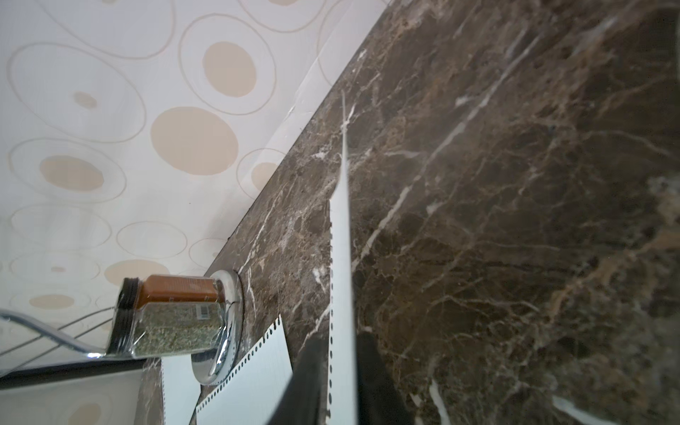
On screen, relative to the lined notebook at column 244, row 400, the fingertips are higher.
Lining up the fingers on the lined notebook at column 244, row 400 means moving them 4 in to the left and 8 in down.
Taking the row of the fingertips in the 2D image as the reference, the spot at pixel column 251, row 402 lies below it.
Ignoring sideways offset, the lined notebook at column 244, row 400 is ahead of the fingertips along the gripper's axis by 4 in.
